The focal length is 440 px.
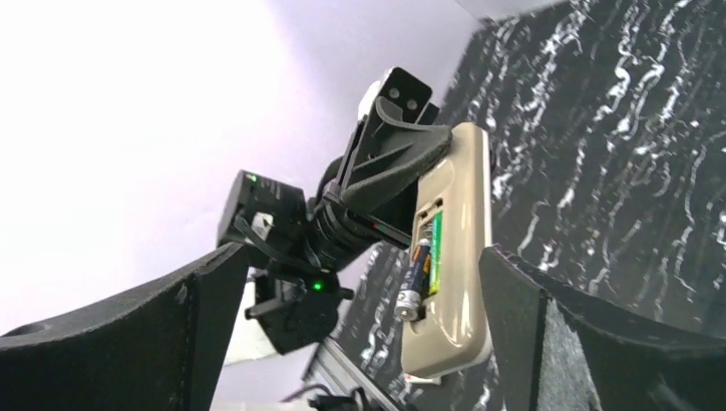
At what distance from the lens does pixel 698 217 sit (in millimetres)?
402

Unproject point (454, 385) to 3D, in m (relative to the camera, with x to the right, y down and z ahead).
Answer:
(0.119, 0.233, 0.556)

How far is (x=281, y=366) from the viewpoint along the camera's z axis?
0.836 metres

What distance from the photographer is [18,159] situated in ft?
2.044

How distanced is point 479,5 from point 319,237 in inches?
28.97

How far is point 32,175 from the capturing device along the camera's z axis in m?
0.632

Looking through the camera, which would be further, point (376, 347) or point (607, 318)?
point (376, 347)

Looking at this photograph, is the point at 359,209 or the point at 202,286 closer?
the point at 202,286

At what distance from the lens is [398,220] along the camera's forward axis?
283 millimetres

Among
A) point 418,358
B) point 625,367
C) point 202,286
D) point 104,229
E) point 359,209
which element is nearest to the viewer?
point 625,367

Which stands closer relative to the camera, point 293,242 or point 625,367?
point 625,367

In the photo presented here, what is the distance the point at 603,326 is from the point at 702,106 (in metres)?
0.507

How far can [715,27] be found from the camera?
0.470m

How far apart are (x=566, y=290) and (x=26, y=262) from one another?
75.9 cm

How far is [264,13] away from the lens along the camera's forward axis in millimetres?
740

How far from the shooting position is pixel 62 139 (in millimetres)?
642

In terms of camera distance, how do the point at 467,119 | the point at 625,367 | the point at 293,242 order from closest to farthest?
the point at 625,367 → the point at 293,242 → the point at 467,119

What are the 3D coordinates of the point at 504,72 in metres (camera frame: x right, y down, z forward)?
(0.255, -0.239, 0.766)

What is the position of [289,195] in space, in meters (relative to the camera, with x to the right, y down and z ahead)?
(-0.057, -0.007, 0.344)

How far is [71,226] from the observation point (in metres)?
0.658

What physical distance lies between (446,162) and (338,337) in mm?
674

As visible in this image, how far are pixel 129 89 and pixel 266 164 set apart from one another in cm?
23.4

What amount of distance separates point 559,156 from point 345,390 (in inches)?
20.13
